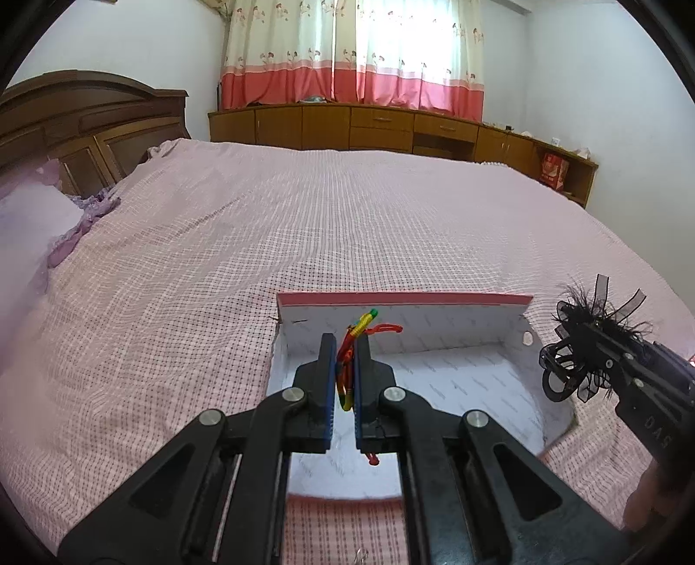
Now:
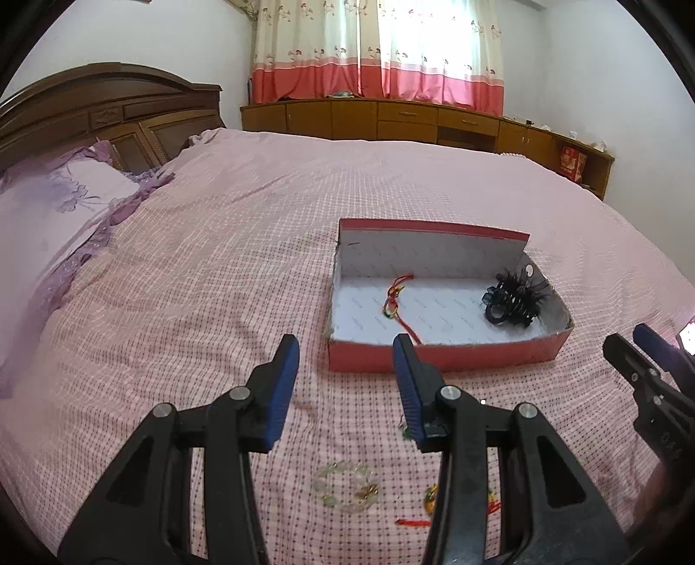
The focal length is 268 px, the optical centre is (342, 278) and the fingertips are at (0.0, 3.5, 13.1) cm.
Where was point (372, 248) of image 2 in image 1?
[325, 324]
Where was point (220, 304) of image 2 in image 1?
[143, 399]
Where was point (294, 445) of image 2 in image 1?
out of view
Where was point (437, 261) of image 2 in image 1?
[411, 331]
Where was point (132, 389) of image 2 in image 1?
[75, 489]
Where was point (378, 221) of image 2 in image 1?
[330, 295]
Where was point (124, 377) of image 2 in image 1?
[65, 473]
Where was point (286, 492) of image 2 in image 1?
out of view
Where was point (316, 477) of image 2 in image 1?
out of view
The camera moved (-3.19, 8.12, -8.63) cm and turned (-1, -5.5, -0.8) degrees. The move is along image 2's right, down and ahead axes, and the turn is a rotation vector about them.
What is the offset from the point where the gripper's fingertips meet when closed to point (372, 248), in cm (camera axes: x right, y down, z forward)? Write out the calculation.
Match in image 1: (325, 324)
Lens distortion: small
Corrected for the turn = (325, 324) rotated by (1, 5.5, 0.8) degrees = (350, 319)
Parallax in y = 319 - 248 = 71 px
Pixels from centre = 319 - 278 = 41 px
Depth = (focal length · move down - pixels from centre · move ahead) / parallax = (268 · 8.12 - 41 · (-8.63)) / 71 = (2176.16 - (-353.83)) / 71 = 2529.99 / 71 = 35.6 cm
Right of the camera = (x - centre x) · depth / focal length = (372 - 342) · 35.6 / 268 = 4.0 cm
Down from the camera = (y - centre y) · depth / focal length = (248 - 278) · 35.6 / 268 = -4.0 cm
From the fingertips = (right, down, depth) - fingertips = (4.0, -4.0, 35.6) - (0.0, 3.5, 13.1) = (4.0, -7.5, 22.5) cm
Would the fingertips close on that exact spot? no
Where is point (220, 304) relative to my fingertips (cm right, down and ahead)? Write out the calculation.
Match in image 1: (143, 399)
Lens distortion: too large to triangulate
Estimated depth ≈ 29.2 cm
Right of the camera ≈ -14.5 cm
Down from the camera ≈ 3.1 cm
From the fingertips = (right, down, depth) - fingertips = (-14.5, 3.1, 29.2) - (0.0, 3.5, 13.1) = (-14.5, -0.4, 16.1) cm
Would the fingertips close on that exact spot? no
